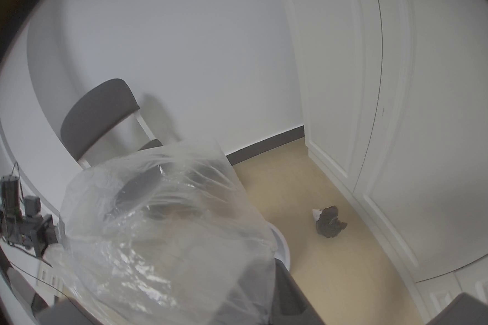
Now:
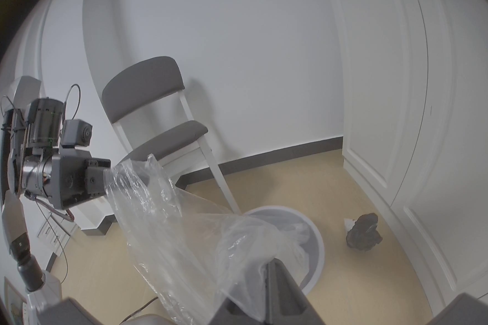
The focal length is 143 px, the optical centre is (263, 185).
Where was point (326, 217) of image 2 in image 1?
[296, 209]
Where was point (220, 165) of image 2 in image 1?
[187, 174]
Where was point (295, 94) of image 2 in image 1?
[253, 92]
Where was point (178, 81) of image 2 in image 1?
[132, 103]
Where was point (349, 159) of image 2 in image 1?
[312, 149]
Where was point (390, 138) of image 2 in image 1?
[345, 135]
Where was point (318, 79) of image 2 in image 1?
[273, 73]
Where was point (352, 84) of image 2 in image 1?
[307, 80]
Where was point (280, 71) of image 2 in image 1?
[233, 71]
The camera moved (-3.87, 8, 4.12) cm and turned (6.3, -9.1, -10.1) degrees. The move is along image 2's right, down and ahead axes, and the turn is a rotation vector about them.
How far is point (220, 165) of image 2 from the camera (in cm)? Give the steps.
Same point in image 1: (187, 174)
Lens distortion: too large to triangulate
Estimated depth ≈ 93.8 cm
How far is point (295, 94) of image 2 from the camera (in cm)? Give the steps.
Same point in image 1: (253, 92)
Lens distortion: too large to triangulate
Estimated depth ≈ 69.2 cm
